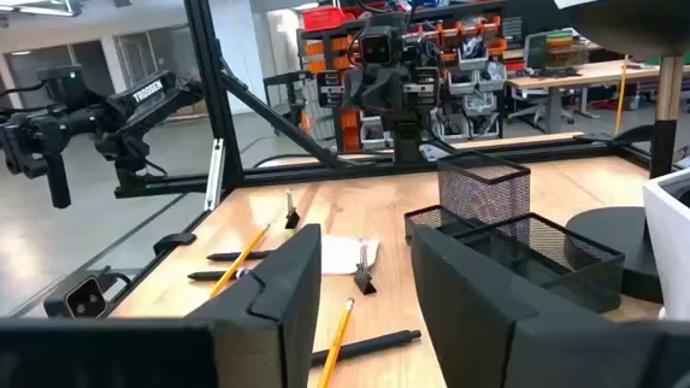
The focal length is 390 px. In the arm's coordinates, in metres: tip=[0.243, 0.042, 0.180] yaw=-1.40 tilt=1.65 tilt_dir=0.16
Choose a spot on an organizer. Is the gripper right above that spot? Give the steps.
Organizer: at (483, 181)
Where the gripper would land: below the image
Error right in the image: about 0.138 m
Error up in the image: about 0.284 m
Image right, in the arm's axes = (cos(yaw), sin(yaw)) = (cos(-1.40), sin(-1.40)) = (0.170, -0.985)
Image up, in the arm's axes = (-sin(yaw), cos(yaw)) = (0.985, 0.170)
Move = error right * image right + error up * image up = 0.138 * (0.170, -0.985) + 0.284 * (0.985, 0.170) = (0.303, -0.088) m
New position = tip + move = (0.243, 0.042) + (0.303, -0.088) = (0.546, -0.046) m
Distance to move = sqrt(0.303^2 + (-0.088)^2) = 0.316 m
Lined up (within 0.02 m)? 0.316 >= 0.02, so no
